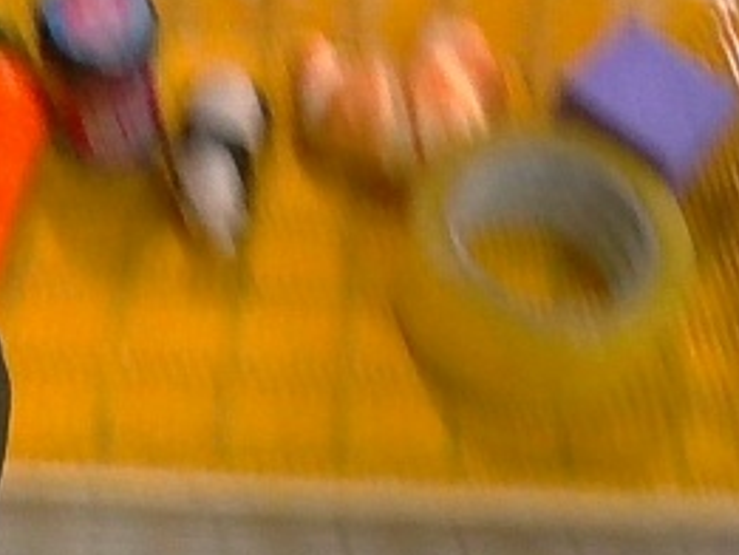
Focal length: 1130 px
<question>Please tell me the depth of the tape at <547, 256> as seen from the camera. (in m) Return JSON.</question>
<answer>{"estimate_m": 0.483}</answer>
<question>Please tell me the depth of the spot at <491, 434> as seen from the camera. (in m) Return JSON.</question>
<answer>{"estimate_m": 0.433}</answer>
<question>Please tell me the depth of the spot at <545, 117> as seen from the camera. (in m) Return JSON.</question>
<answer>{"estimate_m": 0.531}</answer>
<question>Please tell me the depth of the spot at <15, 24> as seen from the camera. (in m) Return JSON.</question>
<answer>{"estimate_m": 0.482}</answer>
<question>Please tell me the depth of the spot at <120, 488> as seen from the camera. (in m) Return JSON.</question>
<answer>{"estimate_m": 0.343}</answer>
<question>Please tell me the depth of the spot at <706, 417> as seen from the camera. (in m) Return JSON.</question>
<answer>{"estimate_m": 0.450}</answer>
